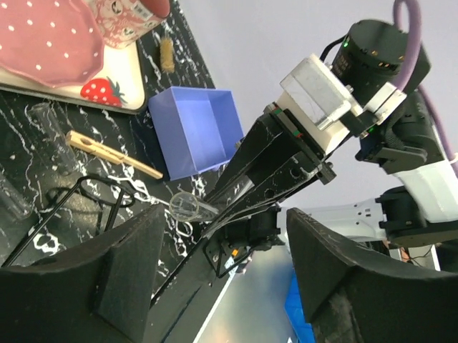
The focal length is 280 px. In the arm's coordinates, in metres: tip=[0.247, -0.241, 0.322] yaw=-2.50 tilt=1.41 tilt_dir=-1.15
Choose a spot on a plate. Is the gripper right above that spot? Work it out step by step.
Plate: pixel (51, 39)
Going straight down, the gripper lands at: (2, 255)
Gap right in the image ≈ -0.037 m (measured parallel to the ground, though from here the point appears right of the landing spot)
Gap up in the image ≈ 0.298 m
Image right, in the arm's axes = (cos(yaw), sin(yaw)) = (cos(-2.50), sin(-2.50)) = (-0.801, -0.598)
Image up, in the arm's axes = (-sin(yaw), cos(yaw)) = (0.598, -0.801)
Move = gap right × image right + gap up × image up = -0.037 × (-0.801, -0.598) + 0.298 × (0.598, -0.801) = (0.208, -0.217) m
Goal = tip + move = (0.247, -0.241) + (0.208, -0.217) = (0.455, -0.458) m
Length of the move = √(0.208² + (-0.217)²) = 0.301 m
Lined up (within 0.02 m)? 0.301 ≥ 0.02, so no
